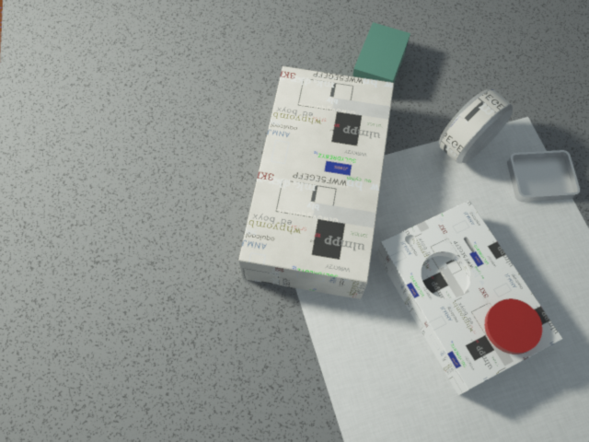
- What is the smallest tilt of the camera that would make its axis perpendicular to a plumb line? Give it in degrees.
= 66
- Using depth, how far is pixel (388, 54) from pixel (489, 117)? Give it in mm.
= 155
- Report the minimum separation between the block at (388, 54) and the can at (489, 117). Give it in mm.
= 90
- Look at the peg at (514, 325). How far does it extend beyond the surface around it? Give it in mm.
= 9
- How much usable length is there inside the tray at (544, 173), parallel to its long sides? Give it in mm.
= 65
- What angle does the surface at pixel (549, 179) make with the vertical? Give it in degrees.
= 90
